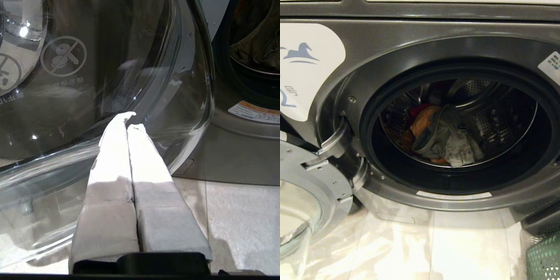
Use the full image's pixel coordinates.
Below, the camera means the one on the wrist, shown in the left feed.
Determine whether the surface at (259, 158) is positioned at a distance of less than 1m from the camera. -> Yes
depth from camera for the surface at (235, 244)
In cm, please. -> 77.1cm
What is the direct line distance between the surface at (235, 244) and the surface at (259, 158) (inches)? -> 10.3in
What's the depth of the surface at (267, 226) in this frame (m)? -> 0.816m
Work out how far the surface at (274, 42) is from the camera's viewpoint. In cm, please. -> 60.4cm
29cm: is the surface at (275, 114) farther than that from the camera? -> Yes
